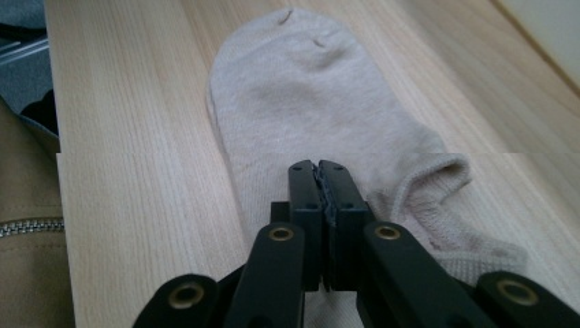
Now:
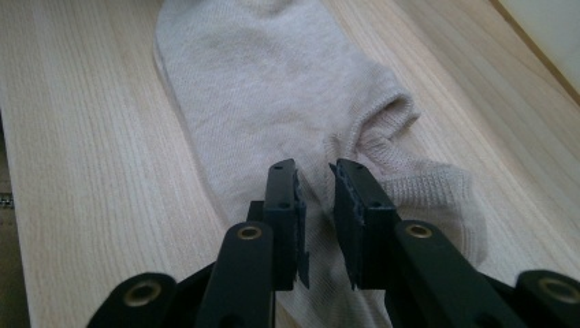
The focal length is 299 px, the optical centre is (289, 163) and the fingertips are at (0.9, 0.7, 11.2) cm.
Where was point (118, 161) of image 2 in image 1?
[159, 201]
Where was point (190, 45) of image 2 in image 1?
[241, 95]
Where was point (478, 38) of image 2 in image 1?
[515, 81]
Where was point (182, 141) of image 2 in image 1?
[222, 182]
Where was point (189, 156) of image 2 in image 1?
[228, 198]
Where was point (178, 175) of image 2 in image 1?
[216, 216]
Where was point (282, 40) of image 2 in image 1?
[328, 94]
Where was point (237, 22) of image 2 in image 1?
[286, 76]
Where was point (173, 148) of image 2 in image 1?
[211, 188]
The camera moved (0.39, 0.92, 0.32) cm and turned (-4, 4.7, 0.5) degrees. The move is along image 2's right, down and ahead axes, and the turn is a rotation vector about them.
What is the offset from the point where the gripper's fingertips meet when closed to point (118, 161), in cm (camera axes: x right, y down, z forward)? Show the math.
Match in image 1: (159, 201)
Lens distortion: small
Corrected for the turn = (159, 201) rotated by (4, -4.7, -0.5) degrees = (130, 182)
Shift in y = 182 - 161 = 21 px
Pixels from centre = 182 - 163 = 19 px
Depth = (focal length * move down - pixels from centre * move ahead) / shift = (299 * 0.92 - 19 * 0.32) / 21 = (275.08 - 6.08) / 21 = 269 / 21 = 12.8 cm
Right of the camera = (x - centre x) * depth / focal length = (118 - 289) * 12.8 / 299 = -7.3 cm
Down from the camera = (y - centre y) * depth / focal length = (161 - 163) * 12.8 / 299 = -0.1 cm
Offset = (right, down, depth) - fingertips = (-7.3, -0.1, 12.8) - (0.9, 0.7, 11.2) = (-8.2, -0.8, 1.6) cm
Between the fingers? no
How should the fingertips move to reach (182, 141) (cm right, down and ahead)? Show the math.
Match in image 1: (222, 182)
Lens distortion: small
Corrected for the turn = (222, 182) rotated by (4, -4.7, -0.5) degrees = (196, 162)
Shift in y = 162 - 141 = 21 px
Pixels from centre = 162 - 163 = -1 px
Depth = (focal length * move down - pixels from centre * move ahead) / shift = (299 * 0.92 - (-1) * 0.32) / 21 = (275.08 - (-0.32)) / 21 = 275.4 / 21 = 13.1 cm
Right of the camera = (x - centre x) * depth / focal length = (182 - 289) * 13.1 / 299 = -4.7 cm
Down from the camera = (y - centre y) * depth / focal length = (141 - 163) * 13.1 / 299 = -1.0 cm
Offset = (right, down, depth) - fingertips = (-4.7, -1.0, 13.1) - (0.9, 0.7, 11.2) = (-5.6, -1.7, 1.9) cm
Between the fingers? no
